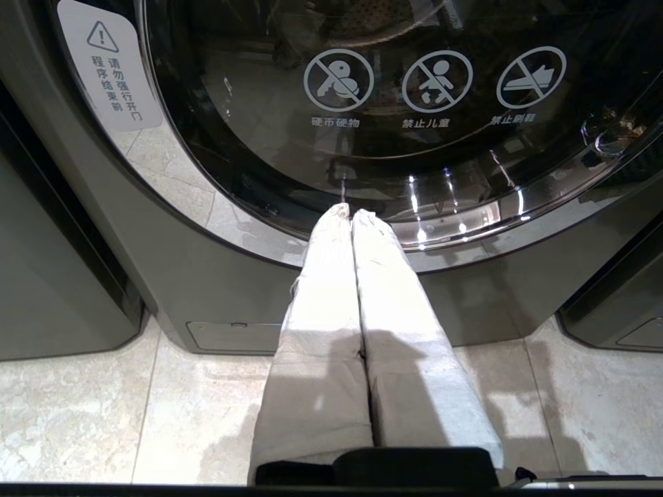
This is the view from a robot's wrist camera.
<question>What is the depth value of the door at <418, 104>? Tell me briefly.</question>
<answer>That's 14.3 in.</answer>
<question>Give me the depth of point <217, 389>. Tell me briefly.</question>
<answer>Maybe 30.0 in.</answer>
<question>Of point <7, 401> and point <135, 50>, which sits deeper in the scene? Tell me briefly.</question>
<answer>Point <7, 401> is further away.</answer>
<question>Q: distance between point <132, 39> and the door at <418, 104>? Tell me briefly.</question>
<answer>It's about 8.4 in.</answer>
